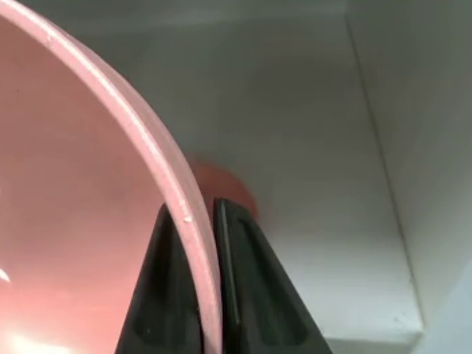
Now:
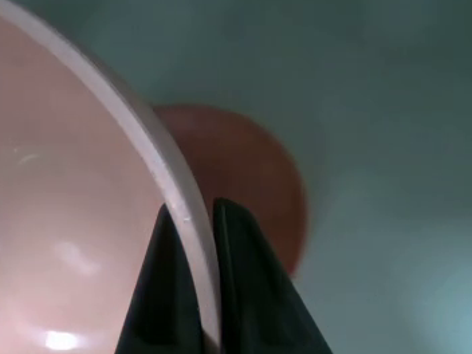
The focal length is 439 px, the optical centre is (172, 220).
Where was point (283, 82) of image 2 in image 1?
[247, 149]
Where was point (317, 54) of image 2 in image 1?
[269, 134]
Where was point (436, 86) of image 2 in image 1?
[338, 161]
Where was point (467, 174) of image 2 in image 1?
[350, 212]
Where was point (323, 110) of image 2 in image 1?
[271, 168]
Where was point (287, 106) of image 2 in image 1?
[248, 164]
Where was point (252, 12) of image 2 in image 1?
[229, 103]
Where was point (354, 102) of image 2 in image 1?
[290, 166]
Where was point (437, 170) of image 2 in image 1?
[334, 208]
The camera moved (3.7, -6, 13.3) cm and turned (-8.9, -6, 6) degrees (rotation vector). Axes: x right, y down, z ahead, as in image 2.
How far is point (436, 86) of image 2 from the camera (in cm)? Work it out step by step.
Match in image 1: (338, 161)
Lens distortion: small
Without the rotation = (338, 161) rotated by (8.9, 6, -6) degrees = (389, 64)
Parallax in x = 389 - 436 = -47 px
Pixels from centre = 389 - 172 = 217 px
Depth = (focal length * move right - pixels from centre * move ahead) / parallax = (439 * 3.7 - 217 * 13.3) / (-47) = (1624.3 - 2886.1) / (-47) = -1261.8 / (-47) = 26.8 cm
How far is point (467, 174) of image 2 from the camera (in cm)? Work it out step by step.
Match in image 1: (350, 212)
Lens distortion: small
Without the rotation = (350, 212) rotated by (8.9, 6, -6) degrees = (404, 118)
Parallax in x = 404 - 467 = -63 px
Pixels from centre = 404 - 172 = 232 px
Depth = (focal length * move right - pixels from centre * move ahead) / parallax = (439 * 3.7 - 232 * 13.3) / (-63) = (1624.3 - 3085.6) / (-63) = -1461.3 / (-63) = 23.2 cm
